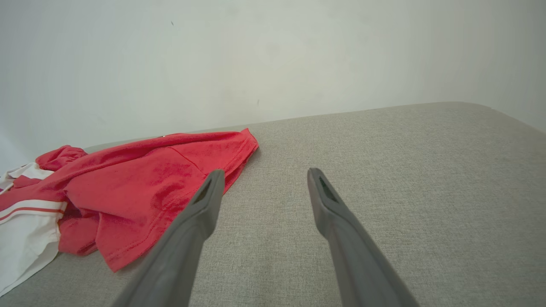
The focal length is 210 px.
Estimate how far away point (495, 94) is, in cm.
52.6
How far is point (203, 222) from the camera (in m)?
0.082
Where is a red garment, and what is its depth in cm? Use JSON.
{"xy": [129, 184], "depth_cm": 23.3}
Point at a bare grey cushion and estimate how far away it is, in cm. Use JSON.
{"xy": [433, 166], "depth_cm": 24.2}
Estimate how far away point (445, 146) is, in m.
0.272
